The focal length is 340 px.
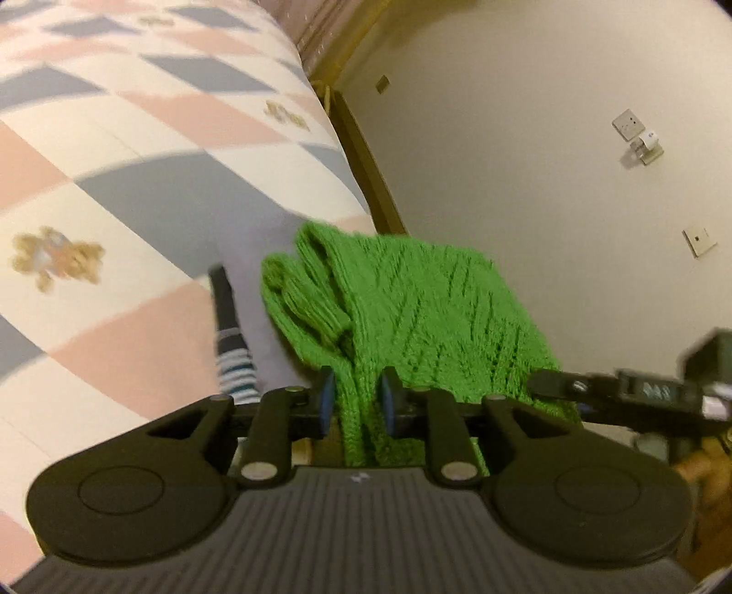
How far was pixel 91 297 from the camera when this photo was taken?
0.560 ft

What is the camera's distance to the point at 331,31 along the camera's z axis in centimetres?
126.2

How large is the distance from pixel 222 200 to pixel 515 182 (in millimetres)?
1088

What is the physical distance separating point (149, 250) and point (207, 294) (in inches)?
2.12

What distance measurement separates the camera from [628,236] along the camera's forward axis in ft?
2.625

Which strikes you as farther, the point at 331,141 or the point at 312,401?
the point at 331,141

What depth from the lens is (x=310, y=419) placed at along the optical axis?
9.5cm

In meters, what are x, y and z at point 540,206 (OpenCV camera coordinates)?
(0.601, -0.296, 1.018)

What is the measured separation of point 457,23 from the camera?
1.122 meters

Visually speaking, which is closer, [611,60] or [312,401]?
[312,401]

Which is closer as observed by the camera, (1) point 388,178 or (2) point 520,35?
(2) point 520,35

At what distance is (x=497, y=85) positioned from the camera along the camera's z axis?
106.3 centimetres

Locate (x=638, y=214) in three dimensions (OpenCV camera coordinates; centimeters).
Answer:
(83.6, -24.1, 76.8)

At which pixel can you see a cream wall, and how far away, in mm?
(526, 160), 1033 mm

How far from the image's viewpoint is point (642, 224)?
76.2 cm

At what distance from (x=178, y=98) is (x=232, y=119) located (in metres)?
0.070

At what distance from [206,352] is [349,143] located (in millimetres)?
1651

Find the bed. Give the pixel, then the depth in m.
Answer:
(151, 137), 0.242 m

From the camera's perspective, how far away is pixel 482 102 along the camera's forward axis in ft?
3.681
